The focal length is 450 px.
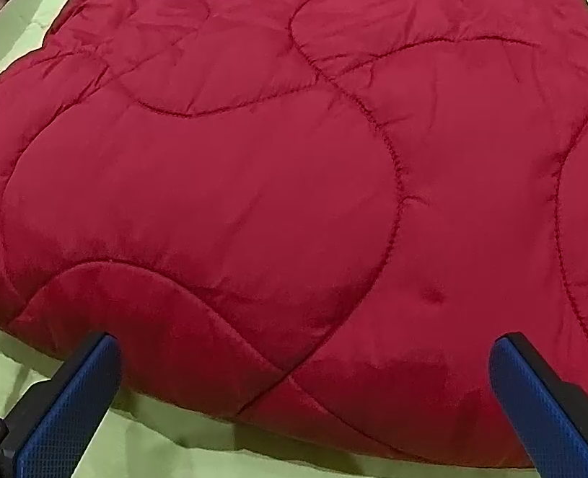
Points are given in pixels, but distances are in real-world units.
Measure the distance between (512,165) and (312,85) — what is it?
0.093 metres

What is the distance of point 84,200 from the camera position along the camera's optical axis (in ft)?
0.603

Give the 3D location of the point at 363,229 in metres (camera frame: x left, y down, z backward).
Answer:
(-0.024, -0.003, -0.153)

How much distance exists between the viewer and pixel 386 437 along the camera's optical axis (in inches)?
5.83

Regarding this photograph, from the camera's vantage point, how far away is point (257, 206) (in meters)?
0.161

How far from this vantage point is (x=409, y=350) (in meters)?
0.139

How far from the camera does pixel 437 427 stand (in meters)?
0.138

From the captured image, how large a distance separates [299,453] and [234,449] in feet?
0.107

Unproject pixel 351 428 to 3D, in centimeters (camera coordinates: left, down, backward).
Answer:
(-2.1, 6.9, -15.1)

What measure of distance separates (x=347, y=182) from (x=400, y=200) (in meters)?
0.020

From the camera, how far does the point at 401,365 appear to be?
0.138m

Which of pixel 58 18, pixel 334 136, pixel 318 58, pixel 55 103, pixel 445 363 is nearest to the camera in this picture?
pixel 445 363

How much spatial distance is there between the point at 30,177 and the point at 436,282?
0.665ft

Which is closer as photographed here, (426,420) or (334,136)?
(426,420)

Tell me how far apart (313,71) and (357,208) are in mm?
79

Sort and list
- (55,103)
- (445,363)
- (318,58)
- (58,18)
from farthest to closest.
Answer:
(58,18) → (55,103) → (318,58) → (445,363)

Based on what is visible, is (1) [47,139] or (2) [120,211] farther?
(1) [47,139]

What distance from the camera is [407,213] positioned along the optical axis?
5.99 inches

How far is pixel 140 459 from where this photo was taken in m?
0.199

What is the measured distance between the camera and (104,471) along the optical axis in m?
0.195

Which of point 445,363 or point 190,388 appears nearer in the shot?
point 445,363

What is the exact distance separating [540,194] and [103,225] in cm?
17.5

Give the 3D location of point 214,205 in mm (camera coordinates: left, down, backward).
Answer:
(30, -13, -164)
